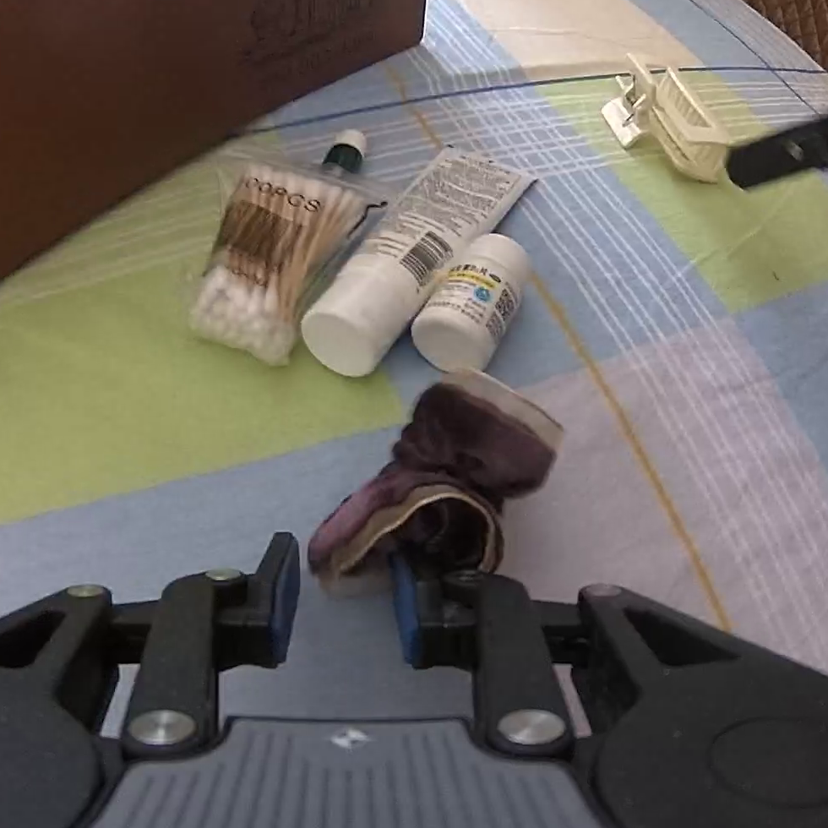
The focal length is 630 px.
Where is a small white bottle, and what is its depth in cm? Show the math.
Pixel: (471, 302)
Opposite edges: (441, 284), (510, 324)
Size in pixels = sqrt((510 - 441)^2 + (324 - 284)^2) = 80 px
True size: about 2.6 cm
Distance from the camera = focal length * true size / size in pixels = 630 * 2.6 / 80 = 20.5 cm
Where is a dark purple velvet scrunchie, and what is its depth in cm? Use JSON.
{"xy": [450, 471], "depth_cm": 13.7}
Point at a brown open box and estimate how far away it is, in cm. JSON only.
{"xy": [66, 78], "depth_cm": 20.0}
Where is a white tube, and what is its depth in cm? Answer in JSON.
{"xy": [412, 247], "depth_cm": 21.5}
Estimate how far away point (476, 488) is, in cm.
13.5
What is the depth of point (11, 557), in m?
0.182
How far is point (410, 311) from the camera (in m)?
0.207
